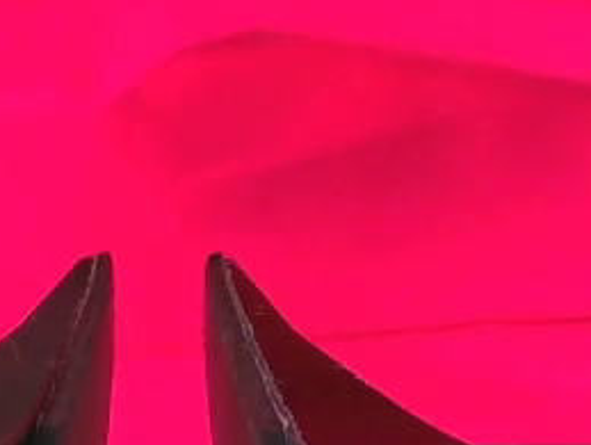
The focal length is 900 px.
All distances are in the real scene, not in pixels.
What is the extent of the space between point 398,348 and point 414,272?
1.7cm

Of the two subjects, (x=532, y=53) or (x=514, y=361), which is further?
(x=514, y=361)

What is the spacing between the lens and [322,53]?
16.5 cm

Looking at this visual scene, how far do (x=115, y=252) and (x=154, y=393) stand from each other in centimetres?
3.5

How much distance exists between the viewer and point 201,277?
18.4 cm

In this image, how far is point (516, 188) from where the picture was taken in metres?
0.176

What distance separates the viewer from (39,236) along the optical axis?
7.13 inches

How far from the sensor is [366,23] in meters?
0.160

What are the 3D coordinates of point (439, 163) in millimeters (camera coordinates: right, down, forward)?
(27, -11, 174)

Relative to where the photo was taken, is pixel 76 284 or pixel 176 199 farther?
pixel 176 199

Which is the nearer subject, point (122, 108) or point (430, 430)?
point (430, 430)

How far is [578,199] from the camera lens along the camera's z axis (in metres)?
0.176

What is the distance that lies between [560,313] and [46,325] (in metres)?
0.112

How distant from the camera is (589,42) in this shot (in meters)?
0.162

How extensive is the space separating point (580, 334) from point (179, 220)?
82mm

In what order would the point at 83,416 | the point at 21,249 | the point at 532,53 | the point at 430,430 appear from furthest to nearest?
the point at 21,249 → the point at 532,53 → the point at 83,416 → the point at 430,430

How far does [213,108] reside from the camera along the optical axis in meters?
0.168

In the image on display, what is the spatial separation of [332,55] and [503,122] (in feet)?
0.111

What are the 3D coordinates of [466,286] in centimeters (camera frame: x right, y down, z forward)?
(3.3, 1.2, 18.4)

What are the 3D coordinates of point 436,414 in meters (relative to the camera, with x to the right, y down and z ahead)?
(0.029, 0.039, 0.194)

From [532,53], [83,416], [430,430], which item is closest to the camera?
[430,430]

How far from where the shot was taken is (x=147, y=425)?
199 millimetres

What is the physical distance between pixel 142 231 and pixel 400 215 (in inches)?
2.00
